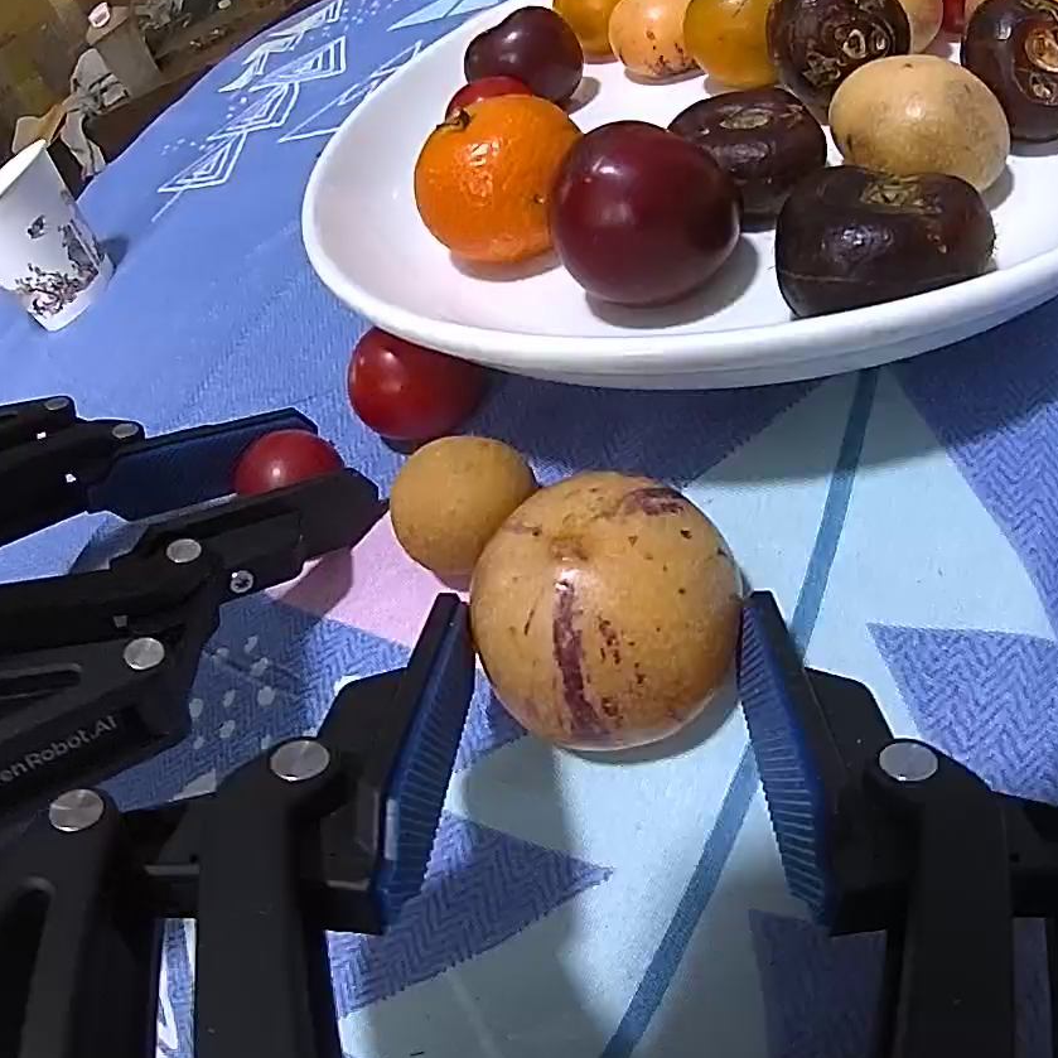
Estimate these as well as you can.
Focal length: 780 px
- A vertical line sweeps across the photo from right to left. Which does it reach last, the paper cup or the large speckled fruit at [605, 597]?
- The paper cup.
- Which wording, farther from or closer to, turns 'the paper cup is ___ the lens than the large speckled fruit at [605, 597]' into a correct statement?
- Farther from.
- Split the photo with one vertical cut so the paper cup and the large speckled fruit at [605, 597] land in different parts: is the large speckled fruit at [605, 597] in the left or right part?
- Right.
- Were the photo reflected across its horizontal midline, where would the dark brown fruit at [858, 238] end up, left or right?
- Right.
